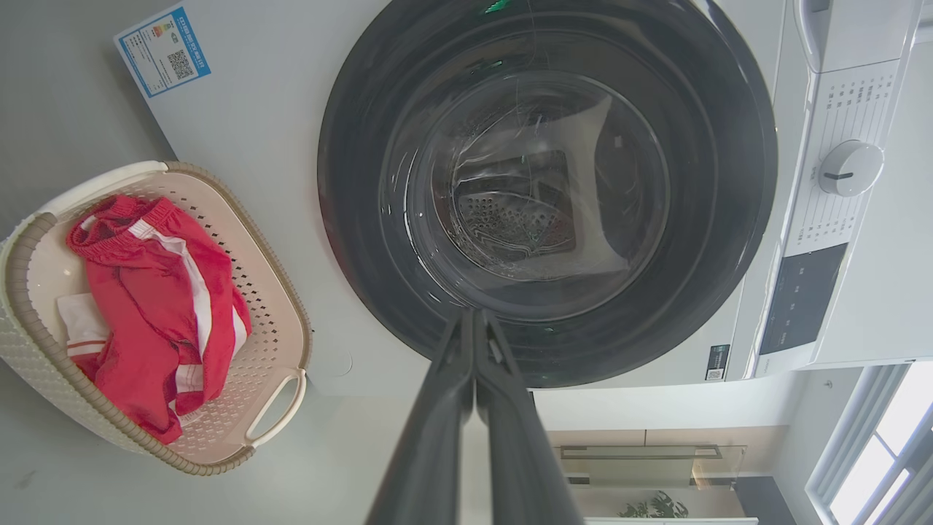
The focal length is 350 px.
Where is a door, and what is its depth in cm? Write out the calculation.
Pixel: (729, 183)
Edges: (320, 193), (773, 193)
Apparent size = 773 - 320 = 453 px
Real size: about 41.4 cm
Depth = focal length * real size / apparent size = 350 * 41.4 / 453 = 32.0 cm
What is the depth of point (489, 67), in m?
0.334
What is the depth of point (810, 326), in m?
0.405
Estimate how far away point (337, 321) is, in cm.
48.1
